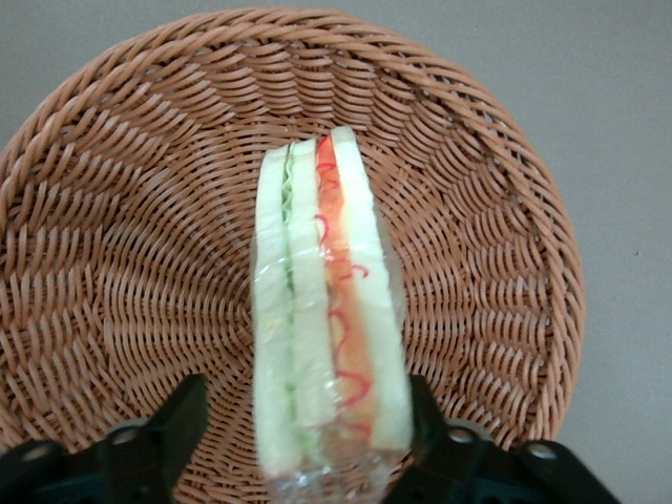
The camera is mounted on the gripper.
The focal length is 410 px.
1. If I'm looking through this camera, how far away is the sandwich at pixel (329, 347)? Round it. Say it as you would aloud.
Thirteen centimetres.
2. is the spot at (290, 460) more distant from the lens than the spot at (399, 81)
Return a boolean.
False
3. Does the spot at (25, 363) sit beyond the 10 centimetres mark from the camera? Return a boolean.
True
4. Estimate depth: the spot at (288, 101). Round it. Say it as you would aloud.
Twenty-one centimetres.
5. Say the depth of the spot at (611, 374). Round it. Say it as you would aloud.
Twenty-six centimetres.
